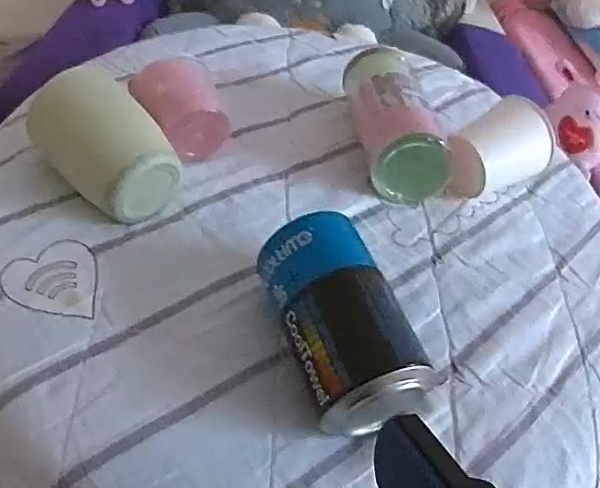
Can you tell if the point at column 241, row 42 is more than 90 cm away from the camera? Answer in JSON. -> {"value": false}
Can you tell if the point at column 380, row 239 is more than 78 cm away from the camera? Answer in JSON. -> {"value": false}
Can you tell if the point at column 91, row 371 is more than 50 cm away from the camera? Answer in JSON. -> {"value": false}
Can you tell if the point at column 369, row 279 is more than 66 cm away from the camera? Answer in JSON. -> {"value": false}
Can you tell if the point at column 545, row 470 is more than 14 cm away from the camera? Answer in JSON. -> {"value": true}
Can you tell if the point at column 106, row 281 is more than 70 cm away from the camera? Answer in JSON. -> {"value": false}
